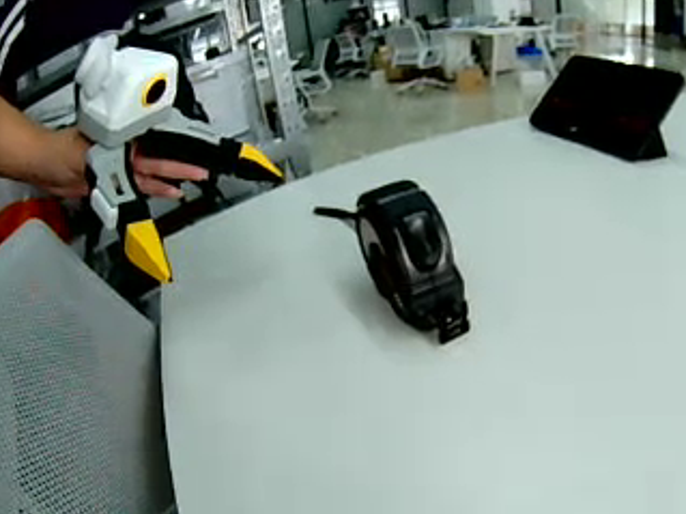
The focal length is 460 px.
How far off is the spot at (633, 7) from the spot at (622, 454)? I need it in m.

Roughly 6.459m.

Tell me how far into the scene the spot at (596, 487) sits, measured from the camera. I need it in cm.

16.2cm or so.

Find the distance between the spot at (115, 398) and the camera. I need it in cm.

Looks like 29.3cm.

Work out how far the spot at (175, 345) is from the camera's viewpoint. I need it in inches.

Looks like 14.6in.

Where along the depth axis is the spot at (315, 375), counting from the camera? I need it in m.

0.282m from the camera.

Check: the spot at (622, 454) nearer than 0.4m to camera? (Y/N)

Y

